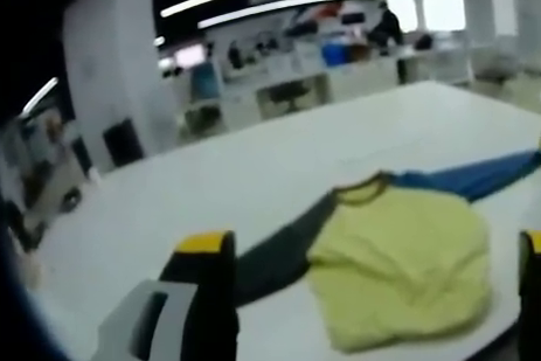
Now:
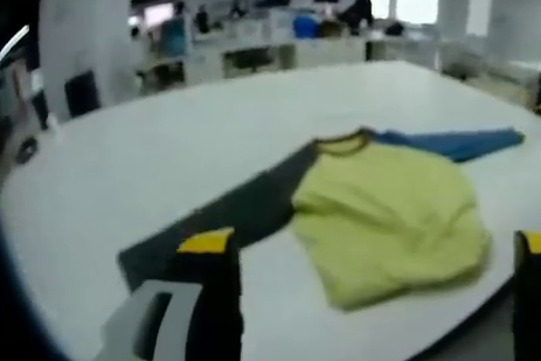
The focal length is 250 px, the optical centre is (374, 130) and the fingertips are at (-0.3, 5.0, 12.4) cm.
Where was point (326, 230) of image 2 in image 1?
[336, 282]
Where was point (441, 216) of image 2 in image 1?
[444, 268]
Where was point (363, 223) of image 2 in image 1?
[370, 275]
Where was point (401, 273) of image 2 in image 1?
[395, 326]
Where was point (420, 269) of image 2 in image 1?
[415, 322]
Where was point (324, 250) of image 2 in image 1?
[331, 301]
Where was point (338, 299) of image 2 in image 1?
[339, 343]
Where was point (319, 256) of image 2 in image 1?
[326, 306]
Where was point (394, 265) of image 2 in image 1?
[392, 318]
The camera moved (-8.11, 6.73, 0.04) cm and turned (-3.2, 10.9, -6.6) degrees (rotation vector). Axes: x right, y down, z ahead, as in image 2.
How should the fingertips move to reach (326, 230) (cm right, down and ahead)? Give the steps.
Match in image 1: (336, 282)
Lens distortion: too large to triangulate
Depth ~ 32.6 cm
Right of the camera ~ -6.8 cm
Down from the camera ~ 14.1 cm
From the fingertips = (right, down, depth) - fingertips = (-6.8, 14.1, 32.6) - (-0.3, 5.0, 12.4) = (-6.5, 9.1, 20.2) cm
Between the fingers? no
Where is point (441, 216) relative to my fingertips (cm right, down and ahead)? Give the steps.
Match in image 1: (444, 268)
Lens distortion: noticeable, but triangulation still works here
Corrected for the turn = (444, 268) rotated by (3.2, -10.9, 6.6) degrees = (379, 251)
Disparity in x = 379 - 441 = -62 px
Pixels from centre = 379 - 374 = 5 px
Depth = (focal length * move right - pixels from centre * move ahead) / disparity = (250 * (-8.11) - 5 * 0.04) / (-62) = (-2027.5 - 0.2) / (-62) = -2027.7 / (-62) = 32.7 cm
Right of the camera ~ 9.3 cm
Down from the camera ~ 12.2 cm
From the fingertips = (right, down, depth) - fingertips = (9.3, 12.2, 32.7) - (-0.3, 5.0, 12.4) = (9.6, 7.2, 20.3) cm
Between the fingers? no
